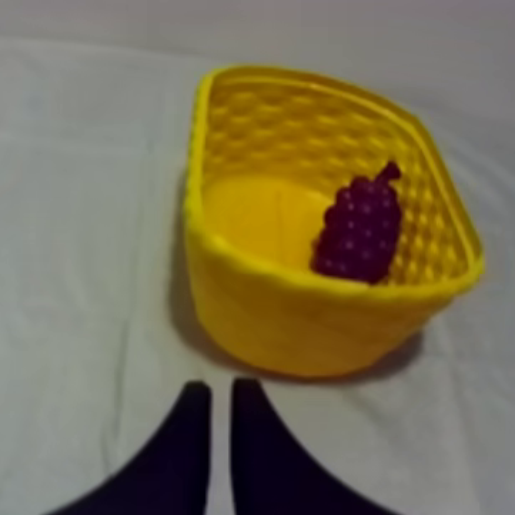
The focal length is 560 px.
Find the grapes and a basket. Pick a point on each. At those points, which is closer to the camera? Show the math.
Grapes: at (361, 228), depth ≈ 39.1 cm
Basket: at (298, 318), depth ≈ 30.3 cm
Compare the depths: 30.3 < 39.1
Closer to the camera: basket
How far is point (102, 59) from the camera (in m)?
0.58
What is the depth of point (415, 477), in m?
0.34
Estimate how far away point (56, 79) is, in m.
0.54
